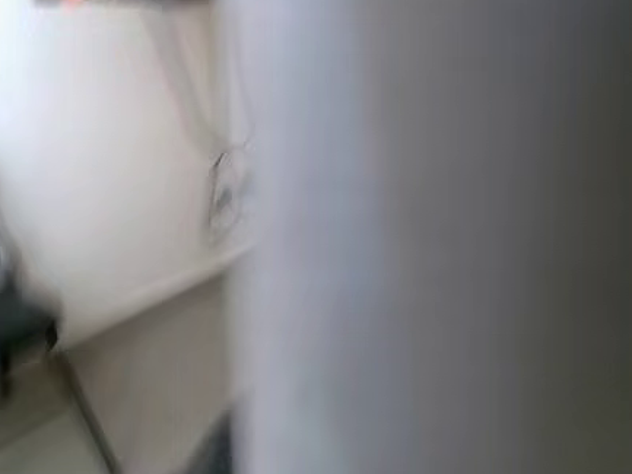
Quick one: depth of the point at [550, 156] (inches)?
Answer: 2.6 inches
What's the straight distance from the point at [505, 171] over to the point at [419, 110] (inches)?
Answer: 0.8 inches
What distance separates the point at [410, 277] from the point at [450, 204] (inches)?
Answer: 0.4 inches
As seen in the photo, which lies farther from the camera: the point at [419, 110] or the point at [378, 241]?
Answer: the point at [419, 110]
